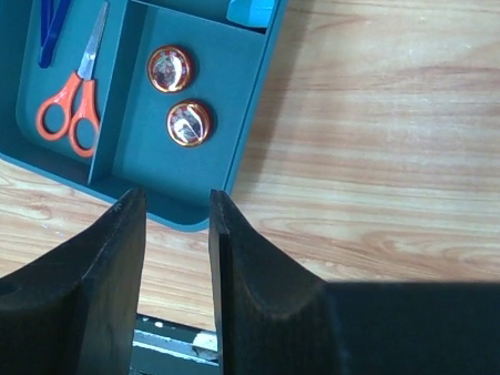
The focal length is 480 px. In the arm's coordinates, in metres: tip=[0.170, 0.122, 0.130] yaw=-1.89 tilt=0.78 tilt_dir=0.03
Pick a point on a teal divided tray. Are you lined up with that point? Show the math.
Teal divided tray: pixel (169, 11)
Spot straight below the gripper: (242, 154)
Gap right in the image: about -0.047 m
Gap up in the image: about 0.073 m
Image right, in the arm's axes = (cos(yaw), sin(yaw)) = (cos(-1.89), sin(-1.89)) = (-0.314, -0.949)
Image up, in the arm's axes = (-sin(yaw), cos(yaw)) = (0.949, -0.314)
Move = gap right * image right + gap up * image up = -0.047 * (-0.314, -0.949) + 0.073 * (0.949, -0.314) = (0.084, 0.022) m
Goal = tip + move = (0.170, 0.122) + (0.084, 0.022) = (0.254, 0.144) m
Distance to move = sqrt(0.084^2 + 0.022^2) = 0.087 m
Lined up (within 0.02 m)? 0.087 >= 0.02, so no
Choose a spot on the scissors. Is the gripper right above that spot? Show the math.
Scissors: pixel (63, 98)
Spot straight below the gripper: (242, 154)
Gap right in the image: about -0.115 m
Gap up in the image: about 0.024 m
Image right, in the arm's axes = (cos(yaw), sin(yaw)) = (cos(-1.89), sin(-1.89)) = (-0.314, -0.949)
Image up, in the arm's axes = (-sin(yaw), cos(yaw)) = (0.949, -0.314)
Move = gap right * image right + gap up * image up = -0.115 * (-0.314, -0.949) + 0.024 * (0.949, -0.314) = (0.059, 0.102) m
Goal = tip + move = (0.170, 0.122) + (0.059, 0.102) = (0.229, 0.224) m
Distance to move = sqrt(0.059^2 + 0.102^2) = 0.118 m
Lined up (within 0.02 m)? 0.118 >= 0.02, so no
